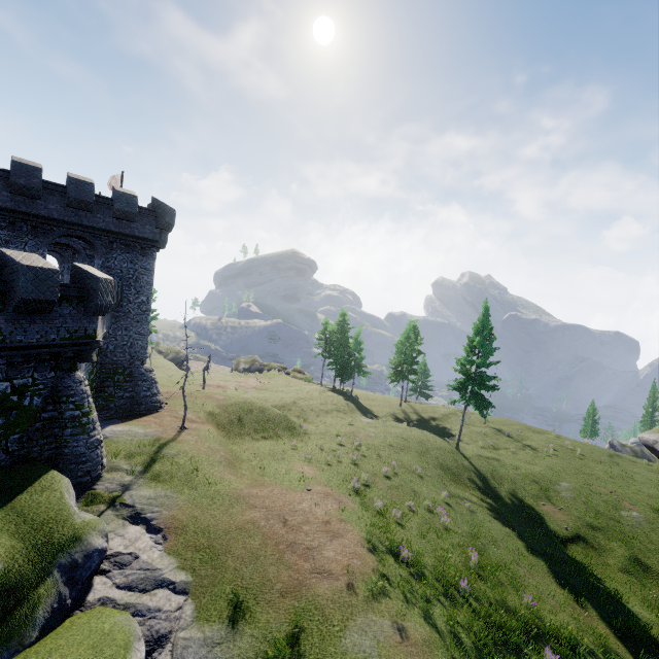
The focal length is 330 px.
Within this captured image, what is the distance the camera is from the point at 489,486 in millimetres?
28406

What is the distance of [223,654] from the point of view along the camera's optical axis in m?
9.95

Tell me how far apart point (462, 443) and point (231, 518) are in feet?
104

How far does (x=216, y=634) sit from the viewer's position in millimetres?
10445

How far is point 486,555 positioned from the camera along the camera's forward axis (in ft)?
61.7

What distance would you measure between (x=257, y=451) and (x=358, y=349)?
2833 cm

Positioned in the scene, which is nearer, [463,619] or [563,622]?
[463,619]

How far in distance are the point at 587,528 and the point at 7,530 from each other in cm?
3481

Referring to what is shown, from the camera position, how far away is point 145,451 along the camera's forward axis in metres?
18.6

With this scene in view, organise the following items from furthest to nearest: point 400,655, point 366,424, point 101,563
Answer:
point 366,424 > point 101,563 > point 400,655

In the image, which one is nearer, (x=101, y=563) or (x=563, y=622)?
(x=101, y=563)

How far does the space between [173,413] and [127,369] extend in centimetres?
475

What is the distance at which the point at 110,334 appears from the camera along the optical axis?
78.1 feet

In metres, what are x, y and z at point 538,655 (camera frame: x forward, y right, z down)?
(13.05, 8.26, 12.91)

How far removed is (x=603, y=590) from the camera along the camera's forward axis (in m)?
19.1

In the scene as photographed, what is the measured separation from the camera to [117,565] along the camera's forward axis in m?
12.0

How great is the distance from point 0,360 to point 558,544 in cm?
3256

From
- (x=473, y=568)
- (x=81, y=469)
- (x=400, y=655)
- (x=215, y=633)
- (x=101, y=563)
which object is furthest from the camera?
(x=473, y=568)

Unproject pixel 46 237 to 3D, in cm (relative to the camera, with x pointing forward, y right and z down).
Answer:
(2073, -1779, -580)

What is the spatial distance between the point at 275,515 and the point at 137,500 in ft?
20.6

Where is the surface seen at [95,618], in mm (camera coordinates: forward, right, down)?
(10008, -7115, 8772)

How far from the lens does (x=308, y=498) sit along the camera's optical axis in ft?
57.3

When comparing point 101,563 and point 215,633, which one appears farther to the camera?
point 101,563
